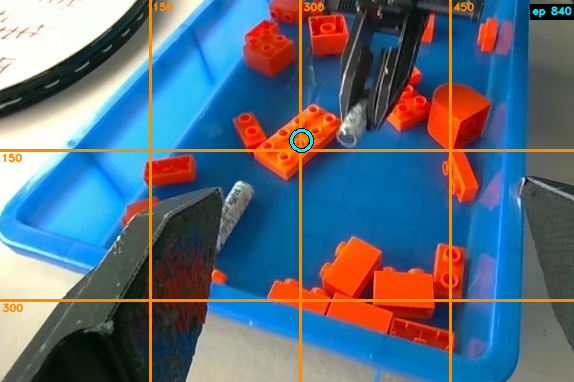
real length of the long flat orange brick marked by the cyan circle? 2.3 in
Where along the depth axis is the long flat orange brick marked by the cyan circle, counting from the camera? 10.8 in
